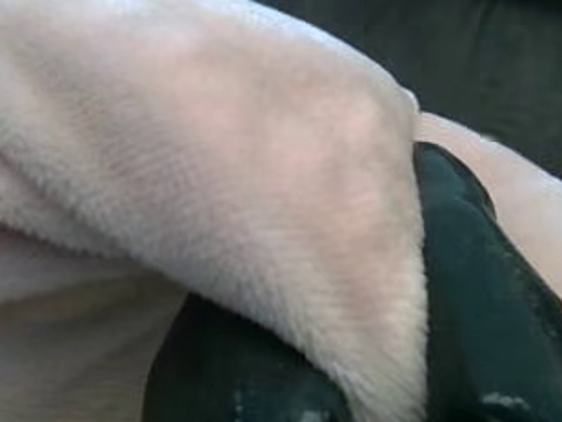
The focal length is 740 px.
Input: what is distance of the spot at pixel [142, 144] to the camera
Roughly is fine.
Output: about 6 cm
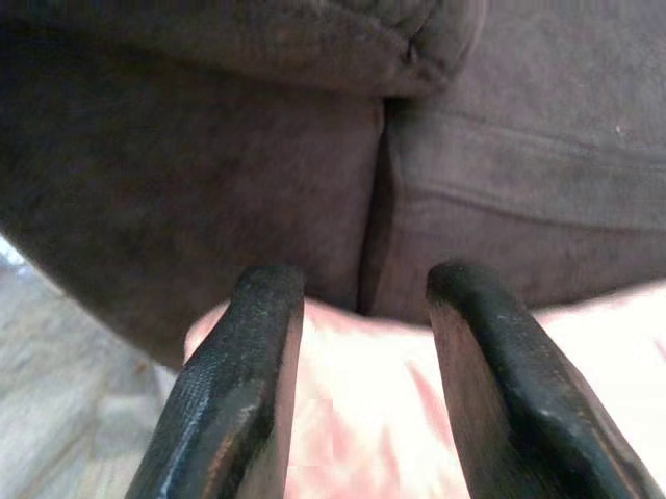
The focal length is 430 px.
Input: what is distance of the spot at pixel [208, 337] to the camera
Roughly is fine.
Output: about 7 cm
